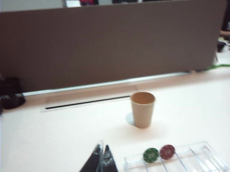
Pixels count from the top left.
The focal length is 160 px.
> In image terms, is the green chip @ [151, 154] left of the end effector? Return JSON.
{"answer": false}
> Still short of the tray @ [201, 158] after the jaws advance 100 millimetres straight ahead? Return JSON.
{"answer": true}
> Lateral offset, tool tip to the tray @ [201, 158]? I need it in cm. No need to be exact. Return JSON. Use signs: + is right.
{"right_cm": 20}
